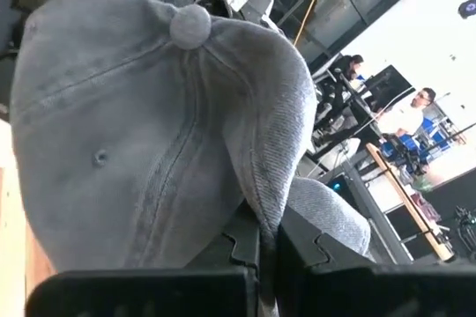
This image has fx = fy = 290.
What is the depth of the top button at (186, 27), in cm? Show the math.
True size ≈ 2.0 cm
Edge pixels: (169, 27), (211, 27)
Apparent size = 211 - 169 = 42 px
Distance from the camera = focal length · true size / apparent size = 290 · 2.0 / 42 = 13.8 cm
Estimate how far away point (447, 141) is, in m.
3.69
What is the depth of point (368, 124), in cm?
383.8
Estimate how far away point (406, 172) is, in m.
3.58
